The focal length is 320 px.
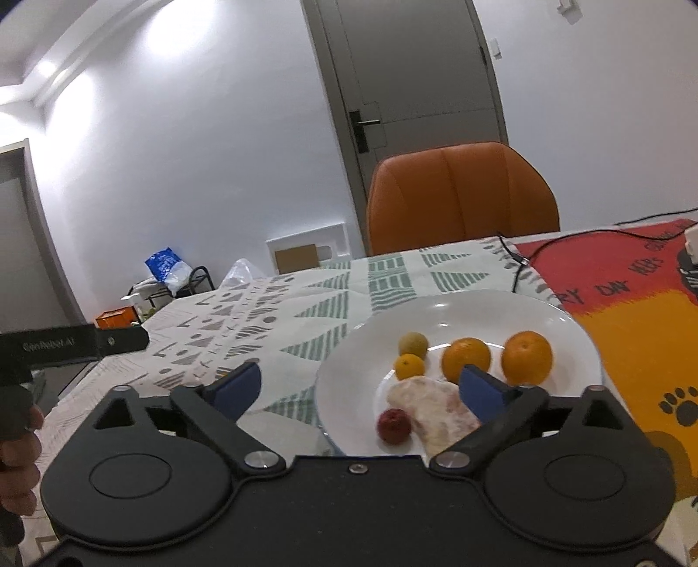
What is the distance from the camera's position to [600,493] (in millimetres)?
37

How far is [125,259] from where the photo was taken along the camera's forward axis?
6.362 ft

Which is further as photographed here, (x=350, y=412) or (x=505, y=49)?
(x=505, y=49)

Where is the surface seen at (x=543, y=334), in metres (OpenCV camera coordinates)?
(0.150, 0.038, 0.232)

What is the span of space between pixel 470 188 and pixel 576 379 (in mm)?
665

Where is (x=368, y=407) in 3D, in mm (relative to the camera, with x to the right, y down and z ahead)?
(8, 90, 235)

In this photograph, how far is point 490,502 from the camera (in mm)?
43

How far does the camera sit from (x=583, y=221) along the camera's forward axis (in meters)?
0.978

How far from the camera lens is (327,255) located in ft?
5.914

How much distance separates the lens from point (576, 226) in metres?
1.042

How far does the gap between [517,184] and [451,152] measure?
0.616ft

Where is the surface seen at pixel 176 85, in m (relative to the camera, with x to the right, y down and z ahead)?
(-1.091, -1.214, 1.441)

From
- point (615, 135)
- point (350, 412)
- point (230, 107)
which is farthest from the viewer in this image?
point (230, 107)

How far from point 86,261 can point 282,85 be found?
209.6cm

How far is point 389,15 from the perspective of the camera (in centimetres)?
125.5

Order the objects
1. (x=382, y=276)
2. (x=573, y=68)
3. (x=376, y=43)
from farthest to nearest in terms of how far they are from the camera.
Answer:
(x=376, y=43), (x=573, y=68), (x=382, y=276)

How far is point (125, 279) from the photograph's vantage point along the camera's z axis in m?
2.004

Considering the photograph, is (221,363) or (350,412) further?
(221,363)

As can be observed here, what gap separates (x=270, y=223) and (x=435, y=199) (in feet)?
4.079

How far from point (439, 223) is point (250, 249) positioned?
137.6cm

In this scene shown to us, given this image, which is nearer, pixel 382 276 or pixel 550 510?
pixel 550 510

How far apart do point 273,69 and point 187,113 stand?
58.1 cm

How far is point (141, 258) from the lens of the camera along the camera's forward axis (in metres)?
1.928
